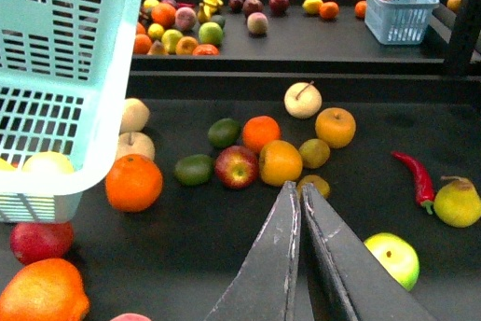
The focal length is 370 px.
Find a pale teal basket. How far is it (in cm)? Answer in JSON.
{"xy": [51, 21], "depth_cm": 48.5}
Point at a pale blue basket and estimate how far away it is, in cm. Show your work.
Location: (397, 21)
Edges: (368, 5), (439, 3)
Size in pixels = sqrt((439 - 368)^2 + (5 - 3)^2) = 71 px
Real size ≈ 25.8 cm
Distance from the camera = focal length * real size / size in pixels = 370 * 25.8 / 71 = 134.5 cm
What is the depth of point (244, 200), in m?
0.662
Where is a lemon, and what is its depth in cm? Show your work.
Location: (457, 202)
Edges: (458, 177), (458, 227)
Size in pixels = 227 - 177 = 50 px
Real size ≈ 7.9 cm
Distance from the camera = focal length * real size / size in pixels = 370 * 7.9 / 50 = 58.5 cm
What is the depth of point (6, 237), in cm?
59.0
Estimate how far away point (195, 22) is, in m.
1.483
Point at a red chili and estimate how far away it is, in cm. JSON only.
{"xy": [424, 188], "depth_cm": 66.1}
